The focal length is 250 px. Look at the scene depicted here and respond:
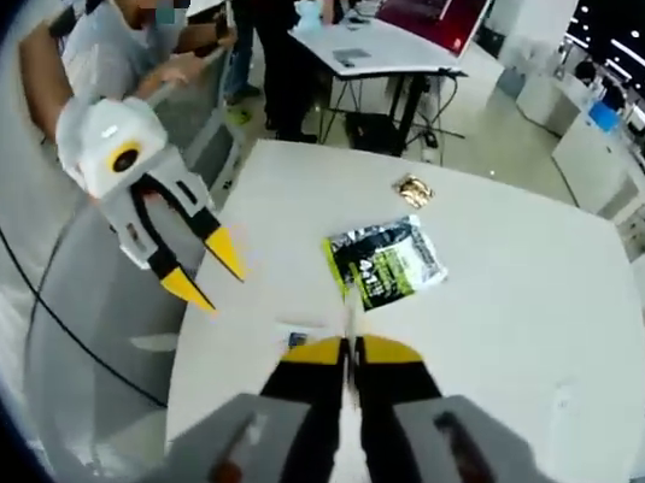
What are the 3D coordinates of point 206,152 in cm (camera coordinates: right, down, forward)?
(-39.7, -29.0, 75.2)

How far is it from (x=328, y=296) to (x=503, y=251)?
0.313m

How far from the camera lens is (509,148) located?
5.993ft

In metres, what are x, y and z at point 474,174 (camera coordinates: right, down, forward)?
(1.118, -0.492, 1.583)

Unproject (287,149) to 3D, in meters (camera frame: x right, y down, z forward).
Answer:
(-0.069, -0.173, 0.457)

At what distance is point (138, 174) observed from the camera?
0.513 ft

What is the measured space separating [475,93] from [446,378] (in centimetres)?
197.5

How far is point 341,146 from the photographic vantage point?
62.04 inches

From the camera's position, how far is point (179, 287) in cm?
17.6

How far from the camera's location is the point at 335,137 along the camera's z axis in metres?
1.625

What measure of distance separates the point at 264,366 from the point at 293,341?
48 mm

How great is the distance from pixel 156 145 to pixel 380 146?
4.889ft

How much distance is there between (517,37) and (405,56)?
3.899 meters

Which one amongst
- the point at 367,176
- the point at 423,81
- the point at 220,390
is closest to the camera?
the point at 220,390

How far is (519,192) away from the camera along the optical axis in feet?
1.449

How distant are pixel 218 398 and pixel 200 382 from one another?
0.029 meters

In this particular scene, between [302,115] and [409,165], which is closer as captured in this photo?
[409,165]

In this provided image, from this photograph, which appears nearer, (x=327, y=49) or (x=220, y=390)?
(x=220, y=390)

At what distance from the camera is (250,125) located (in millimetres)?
1692

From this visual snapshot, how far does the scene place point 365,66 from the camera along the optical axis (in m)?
0.314

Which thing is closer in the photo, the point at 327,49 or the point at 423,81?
the point at 327,49

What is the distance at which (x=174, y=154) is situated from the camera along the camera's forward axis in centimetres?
17.9

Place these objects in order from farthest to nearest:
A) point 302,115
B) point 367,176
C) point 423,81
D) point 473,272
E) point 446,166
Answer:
point 446,166
point 302,115
point 423,81
point 367,176
point 473,272
